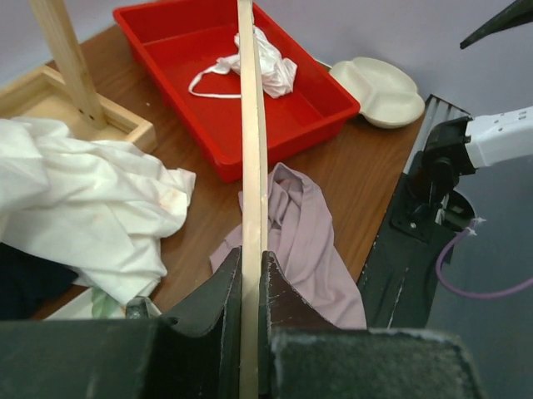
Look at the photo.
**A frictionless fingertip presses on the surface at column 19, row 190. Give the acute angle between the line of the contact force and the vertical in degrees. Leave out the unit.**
74

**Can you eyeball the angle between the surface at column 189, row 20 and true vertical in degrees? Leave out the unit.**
3

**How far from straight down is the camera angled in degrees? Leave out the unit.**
33

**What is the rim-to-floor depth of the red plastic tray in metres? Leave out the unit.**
0.073

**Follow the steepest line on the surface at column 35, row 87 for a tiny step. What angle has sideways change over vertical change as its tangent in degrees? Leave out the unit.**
7

